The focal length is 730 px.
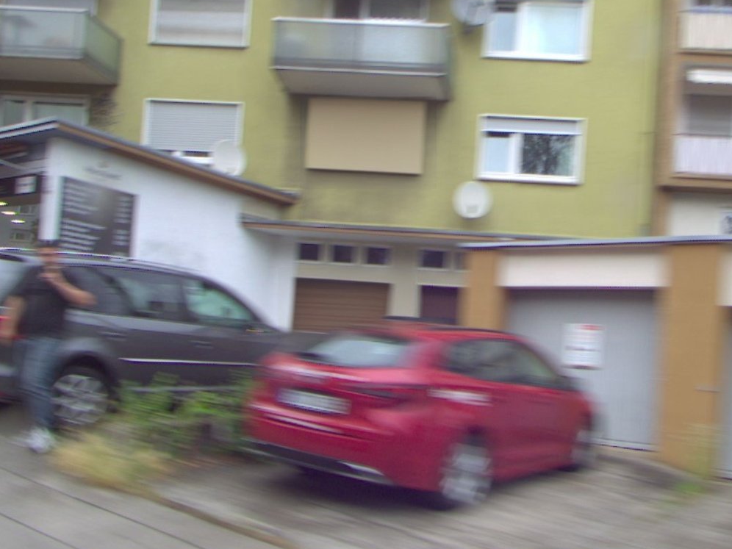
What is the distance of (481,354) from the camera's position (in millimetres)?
6357

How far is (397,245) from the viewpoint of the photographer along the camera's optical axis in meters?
17.0

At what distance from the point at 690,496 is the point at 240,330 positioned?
5282mm

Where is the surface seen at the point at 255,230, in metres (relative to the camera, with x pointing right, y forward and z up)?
(-2.47, 17.09, 0.95)

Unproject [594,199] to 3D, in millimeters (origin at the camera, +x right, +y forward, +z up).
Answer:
(5246, 16354, 1667)

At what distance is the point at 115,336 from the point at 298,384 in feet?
8.91

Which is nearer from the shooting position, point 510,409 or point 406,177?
point 510,409

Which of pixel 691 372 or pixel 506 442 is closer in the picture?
pixel 506 442

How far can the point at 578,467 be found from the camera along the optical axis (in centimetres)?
765

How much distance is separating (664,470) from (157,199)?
35.7 ft

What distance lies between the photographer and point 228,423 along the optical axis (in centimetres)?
677

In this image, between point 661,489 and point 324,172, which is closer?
point 661,489

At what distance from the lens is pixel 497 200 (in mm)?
16775

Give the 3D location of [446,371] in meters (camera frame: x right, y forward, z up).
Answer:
(0.62, 5.49, -0.72)

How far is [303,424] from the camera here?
211 inches

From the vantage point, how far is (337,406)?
207 inches

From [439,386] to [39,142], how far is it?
11.2 meters

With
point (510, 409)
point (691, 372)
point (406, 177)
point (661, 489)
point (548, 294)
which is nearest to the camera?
point (510, 409)

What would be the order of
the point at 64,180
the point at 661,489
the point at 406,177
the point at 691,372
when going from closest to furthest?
the point at 661,489, the point at 691,372, the point at 64,180, the point at 406,177

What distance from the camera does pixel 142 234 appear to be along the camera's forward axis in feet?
48.4

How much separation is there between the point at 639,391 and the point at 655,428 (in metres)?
0.51

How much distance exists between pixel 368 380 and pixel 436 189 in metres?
12.2

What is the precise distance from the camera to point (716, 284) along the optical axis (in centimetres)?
866
